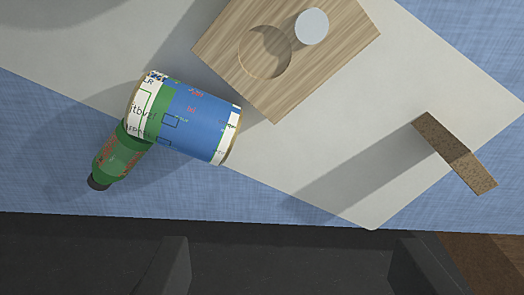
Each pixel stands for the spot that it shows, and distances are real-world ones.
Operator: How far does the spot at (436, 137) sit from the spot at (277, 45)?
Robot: 20.6 centimeters
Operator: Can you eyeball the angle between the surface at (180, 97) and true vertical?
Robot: 27 degrees
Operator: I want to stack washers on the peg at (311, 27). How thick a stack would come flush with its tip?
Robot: 0.8 centimeters
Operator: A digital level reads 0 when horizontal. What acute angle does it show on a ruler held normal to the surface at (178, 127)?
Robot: 73 degrees
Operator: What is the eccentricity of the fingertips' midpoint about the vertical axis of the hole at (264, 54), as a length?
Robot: 1.4 centimeters
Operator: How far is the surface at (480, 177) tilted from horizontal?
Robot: 0 degrees
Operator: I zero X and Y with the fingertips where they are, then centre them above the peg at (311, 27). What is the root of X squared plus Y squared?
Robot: 5.1 centimeters
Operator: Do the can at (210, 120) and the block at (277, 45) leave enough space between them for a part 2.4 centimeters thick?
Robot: nope
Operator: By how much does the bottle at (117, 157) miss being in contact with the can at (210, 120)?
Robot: 0.8 centimeters
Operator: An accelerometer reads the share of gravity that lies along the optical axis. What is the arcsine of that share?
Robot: 56 degrees
